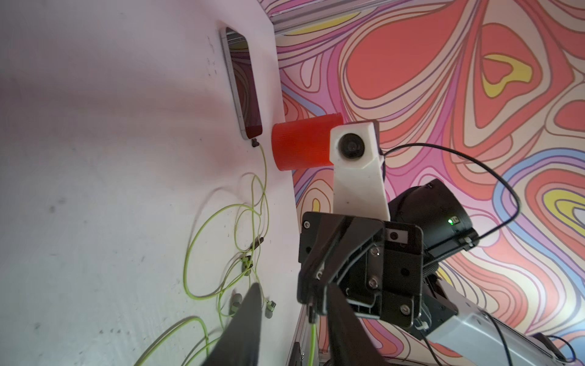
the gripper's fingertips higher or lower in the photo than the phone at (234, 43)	lower
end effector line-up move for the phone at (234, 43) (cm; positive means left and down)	9, -12
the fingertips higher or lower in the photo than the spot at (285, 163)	lower
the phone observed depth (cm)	30
